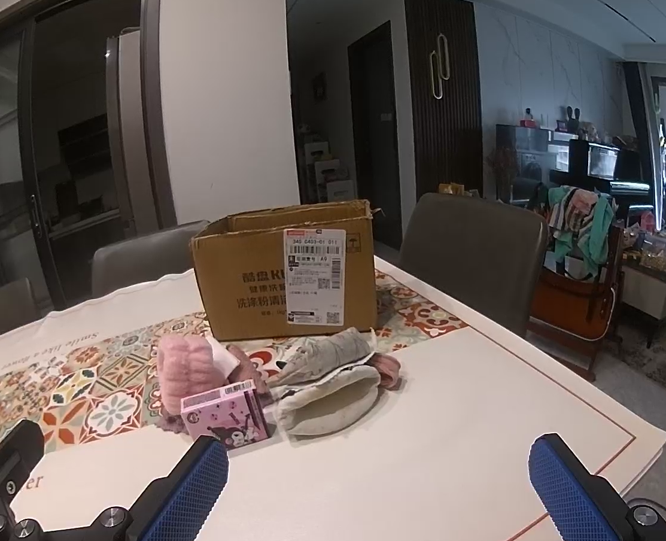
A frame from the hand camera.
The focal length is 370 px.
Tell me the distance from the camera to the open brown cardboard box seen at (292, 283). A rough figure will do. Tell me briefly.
The depth is 457 millimeters.
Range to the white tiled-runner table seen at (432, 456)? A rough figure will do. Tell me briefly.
267 millimeters.
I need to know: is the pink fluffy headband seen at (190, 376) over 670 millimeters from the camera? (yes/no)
No
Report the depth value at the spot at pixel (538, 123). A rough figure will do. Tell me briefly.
Estimated at 2954 millimeters.
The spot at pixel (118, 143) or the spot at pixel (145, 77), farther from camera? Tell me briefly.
The spot at pixel (118, 143) is farther.
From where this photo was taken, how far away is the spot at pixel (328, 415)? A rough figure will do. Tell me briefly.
Roughly 313 millimeters from the viewpoint.
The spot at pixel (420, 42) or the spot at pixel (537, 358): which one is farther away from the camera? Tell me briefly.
The spot at pixel (420, 42), it's more distant.
